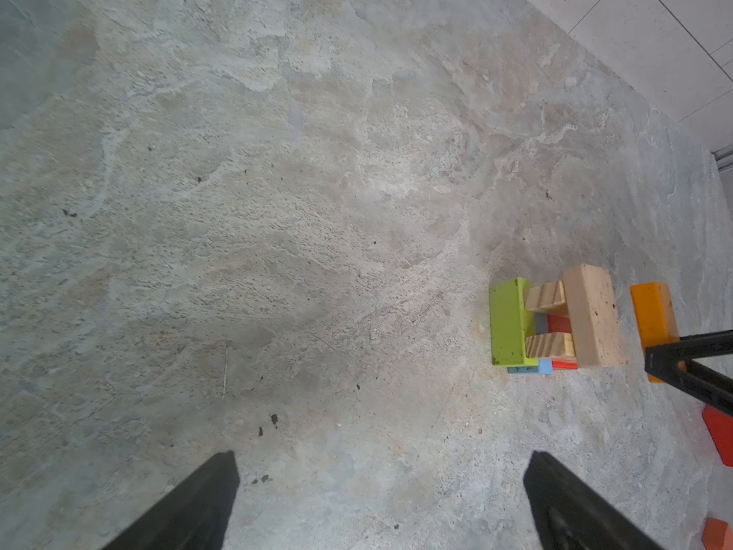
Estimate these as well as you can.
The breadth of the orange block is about 0.9 inches.
